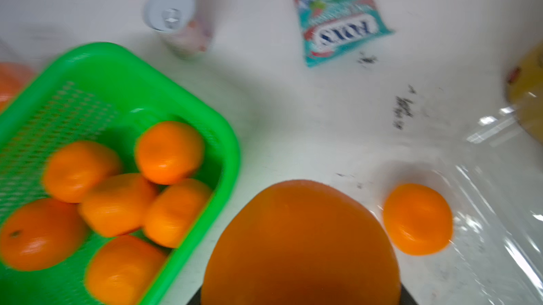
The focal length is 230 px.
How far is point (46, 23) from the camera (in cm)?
41.2
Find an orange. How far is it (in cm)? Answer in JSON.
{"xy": [124, 267], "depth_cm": 22.8}
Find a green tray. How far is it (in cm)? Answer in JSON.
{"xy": [99, 96], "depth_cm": 30.9}
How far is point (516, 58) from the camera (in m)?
0.346
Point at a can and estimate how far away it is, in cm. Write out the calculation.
Position in the image: (172, 16)
Edge pixels: (156, 32), (198, 13)
Apparent size = √((198 − 156)² + (32 − 13)²) = 46 px
Real size ≈ 6.4 cm
Distance = focal length × real size ÷ apparent size = 230 × 6.4 ÷ 46 = 32.0 cm
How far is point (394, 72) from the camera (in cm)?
35.1
